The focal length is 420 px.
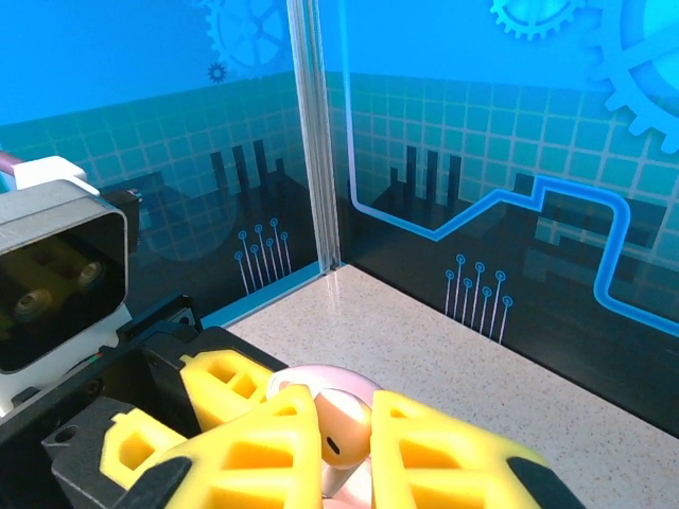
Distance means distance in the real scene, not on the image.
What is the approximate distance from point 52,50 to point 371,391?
2.137 feet

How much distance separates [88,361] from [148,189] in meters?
0.59

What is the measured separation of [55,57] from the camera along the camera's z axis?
1.768 ft

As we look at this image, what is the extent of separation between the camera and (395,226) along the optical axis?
31.13 inches

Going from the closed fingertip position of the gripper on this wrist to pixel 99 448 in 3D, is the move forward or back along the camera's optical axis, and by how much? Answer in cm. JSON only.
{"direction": "forward", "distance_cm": 2.3}

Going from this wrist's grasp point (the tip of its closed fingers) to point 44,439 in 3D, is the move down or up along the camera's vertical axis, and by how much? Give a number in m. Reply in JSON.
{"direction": "down", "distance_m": 0.021}

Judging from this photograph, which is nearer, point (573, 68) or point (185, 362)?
point (185, 362)

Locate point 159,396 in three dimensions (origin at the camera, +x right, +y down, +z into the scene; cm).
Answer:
(-7.0, 5.3, 15.9)

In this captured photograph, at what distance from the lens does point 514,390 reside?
60.9cm

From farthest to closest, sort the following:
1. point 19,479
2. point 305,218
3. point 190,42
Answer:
point 305,218 → point 190,42 → point 19,479

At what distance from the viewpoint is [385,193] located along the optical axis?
77.6 centimetres

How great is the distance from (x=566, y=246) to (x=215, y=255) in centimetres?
59.5

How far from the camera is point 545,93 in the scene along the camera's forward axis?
0.50 m

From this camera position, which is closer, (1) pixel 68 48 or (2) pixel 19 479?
(2) pixel 19 479

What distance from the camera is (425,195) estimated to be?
70.3 cm

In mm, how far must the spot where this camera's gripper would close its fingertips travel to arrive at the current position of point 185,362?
76

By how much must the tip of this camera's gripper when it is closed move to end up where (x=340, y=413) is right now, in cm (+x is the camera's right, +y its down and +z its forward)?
(-0.2, 0.2, 0.5)

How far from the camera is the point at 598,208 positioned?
0.50m

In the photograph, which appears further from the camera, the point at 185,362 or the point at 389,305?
the point at 389,305

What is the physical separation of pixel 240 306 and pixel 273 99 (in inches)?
16.18

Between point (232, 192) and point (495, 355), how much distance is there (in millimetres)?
544

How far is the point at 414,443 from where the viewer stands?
0.07 meters

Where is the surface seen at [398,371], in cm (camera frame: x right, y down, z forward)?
(9.1, 17.9, 65.8)

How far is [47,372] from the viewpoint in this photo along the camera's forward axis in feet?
0.46

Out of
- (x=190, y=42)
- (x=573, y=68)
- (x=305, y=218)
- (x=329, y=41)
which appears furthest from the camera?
(x=305, y=218)

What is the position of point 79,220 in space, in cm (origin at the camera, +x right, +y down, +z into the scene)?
(-6.9, -1.0, 10.8)

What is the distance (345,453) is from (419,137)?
0.63 meters
